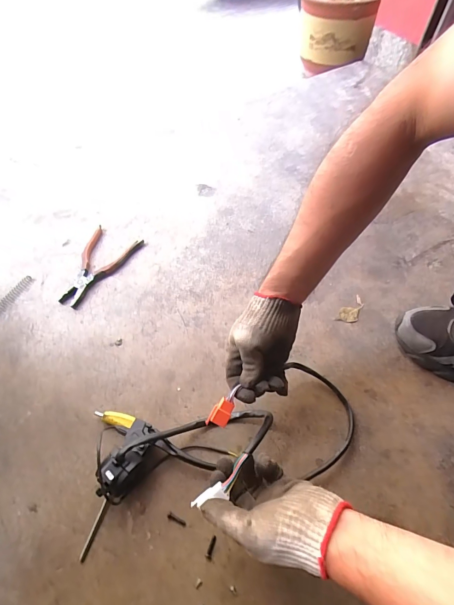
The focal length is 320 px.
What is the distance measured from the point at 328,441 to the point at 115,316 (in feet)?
1.366

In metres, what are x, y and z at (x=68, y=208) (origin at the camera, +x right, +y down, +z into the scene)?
(-0.372, -0.221, 0.750)

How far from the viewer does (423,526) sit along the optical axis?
42.1 centimetres

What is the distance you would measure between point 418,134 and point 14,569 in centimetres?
68.4

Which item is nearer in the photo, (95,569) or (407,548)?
(407,548)

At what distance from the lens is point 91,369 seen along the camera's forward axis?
539 mm

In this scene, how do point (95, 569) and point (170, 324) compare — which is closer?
point (95, 569)

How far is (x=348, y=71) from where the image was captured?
1078mm

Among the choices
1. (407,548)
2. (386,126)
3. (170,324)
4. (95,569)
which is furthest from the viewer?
(170,324)

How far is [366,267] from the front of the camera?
2.032ft

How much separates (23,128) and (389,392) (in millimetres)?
1073

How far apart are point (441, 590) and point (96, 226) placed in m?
0.747

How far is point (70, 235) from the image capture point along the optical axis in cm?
69.9

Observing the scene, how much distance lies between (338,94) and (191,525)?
1180 millimetres

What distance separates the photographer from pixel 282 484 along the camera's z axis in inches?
14.11

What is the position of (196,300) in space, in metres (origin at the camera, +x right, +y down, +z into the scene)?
(-0.058, -0.004, 0.601)

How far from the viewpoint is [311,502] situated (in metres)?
0.300

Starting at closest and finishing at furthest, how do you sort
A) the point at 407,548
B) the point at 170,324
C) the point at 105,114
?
the point at 407,548
the point at 170,324
the point at 105,114

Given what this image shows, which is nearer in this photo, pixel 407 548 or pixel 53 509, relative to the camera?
pixel 407 548

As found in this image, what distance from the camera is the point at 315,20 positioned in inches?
44.46

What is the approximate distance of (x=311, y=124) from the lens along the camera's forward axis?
35.74 inches

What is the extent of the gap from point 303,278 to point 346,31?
1179 mm

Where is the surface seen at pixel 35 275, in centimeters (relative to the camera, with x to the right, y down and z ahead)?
(-38.9, -5.5, 64.9)
